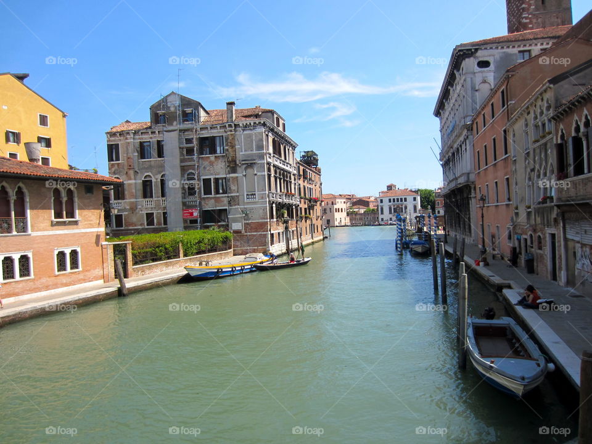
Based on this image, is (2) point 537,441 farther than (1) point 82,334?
No

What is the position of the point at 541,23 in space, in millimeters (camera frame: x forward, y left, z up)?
(32062, -17861, 14446)

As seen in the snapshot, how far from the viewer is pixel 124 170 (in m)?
30.4

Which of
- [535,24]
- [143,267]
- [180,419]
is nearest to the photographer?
[180,419]

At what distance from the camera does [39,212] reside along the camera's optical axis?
1554 cm

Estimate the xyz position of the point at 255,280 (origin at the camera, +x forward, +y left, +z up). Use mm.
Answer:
(20969, 1925, -2806)

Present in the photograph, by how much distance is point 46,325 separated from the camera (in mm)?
13016

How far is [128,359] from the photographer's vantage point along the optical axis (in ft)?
33.4

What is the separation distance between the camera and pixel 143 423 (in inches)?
282

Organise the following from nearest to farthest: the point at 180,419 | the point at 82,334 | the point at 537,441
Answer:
the point at 537,441 → the point at 180,419 → the point at 82,334

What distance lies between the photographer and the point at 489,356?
24.6 ft

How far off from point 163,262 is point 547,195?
53.8ft

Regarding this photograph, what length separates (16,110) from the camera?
780 inches

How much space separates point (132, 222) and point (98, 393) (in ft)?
77.7

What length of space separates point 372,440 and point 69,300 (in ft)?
39.6

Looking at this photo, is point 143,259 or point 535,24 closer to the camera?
point 143,259

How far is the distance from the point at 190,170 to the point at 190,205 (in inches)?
92.7

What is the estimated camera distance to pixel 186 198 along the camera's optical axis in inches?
1184

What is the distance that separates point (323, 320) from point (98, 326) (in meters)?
6.65

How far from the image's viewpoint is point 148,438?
6703mm

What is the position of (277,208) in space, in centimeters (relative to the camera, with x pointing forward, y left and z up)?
(3284, 140, 104)

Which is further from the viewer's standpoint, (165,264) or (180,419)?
(165,264)

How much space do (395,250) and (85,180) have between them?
24.6 m
